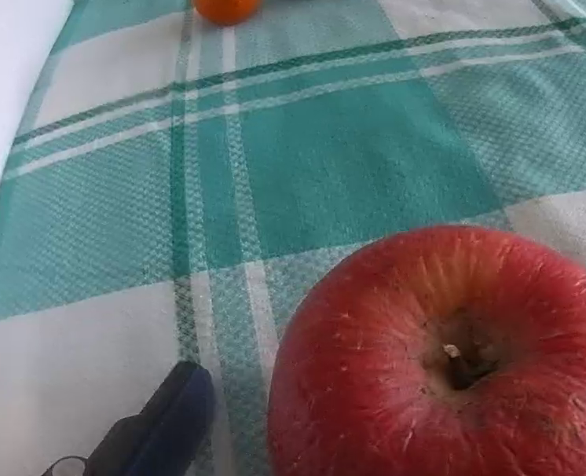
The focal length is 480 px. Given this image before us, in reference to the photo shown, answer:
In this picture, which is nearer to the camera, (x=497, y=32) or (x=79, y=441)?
(x=79, y=441)

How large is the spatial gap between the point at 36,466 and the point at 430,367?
11.3 centimetres

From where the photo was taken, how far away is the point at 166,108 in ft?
0.627

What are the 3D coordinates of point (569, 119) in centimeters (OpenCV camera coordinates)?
(10.0, -4.4, 15.3)

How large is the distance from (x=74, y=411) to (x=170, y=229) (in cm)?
6.4

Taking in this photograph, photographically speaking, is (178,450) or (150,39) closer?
(178,450)

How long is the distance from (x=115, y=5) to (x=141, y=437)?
276 mm

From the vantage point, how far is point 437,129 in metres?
0.159

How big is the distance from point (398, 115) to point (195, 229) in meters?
0.081

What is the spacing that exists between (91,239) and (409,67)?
0.448 feet

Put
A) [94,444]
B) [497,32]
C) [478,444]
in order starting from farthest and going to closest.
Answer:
[497,32]
[94,444]
[478,444]

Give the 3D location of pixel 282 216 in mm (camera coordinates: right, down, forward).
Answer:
(-3, -7, 148)

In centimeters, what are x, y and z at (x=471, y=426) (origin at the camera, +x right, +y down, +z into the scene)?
(2.5, 2.8, 6.4)

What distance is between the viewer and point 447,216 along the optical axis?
0.452ft

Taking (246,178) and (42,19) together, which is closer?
(246,178)

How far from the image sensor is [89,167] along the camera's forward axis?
0.588 feet

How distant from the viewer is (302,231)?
144 millimetres

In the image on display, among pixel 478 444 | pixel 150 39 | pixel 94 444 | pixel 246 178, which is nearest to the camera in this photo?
pixel 478 444

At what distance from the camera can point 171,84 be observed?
0.658ft

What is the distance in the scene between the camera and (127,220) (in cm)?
15.8

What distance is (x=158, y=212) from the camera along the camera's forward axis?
6.22 inches

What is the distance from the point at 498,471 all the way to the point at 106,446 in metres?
0.069

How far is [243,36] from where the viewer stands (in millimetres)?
216
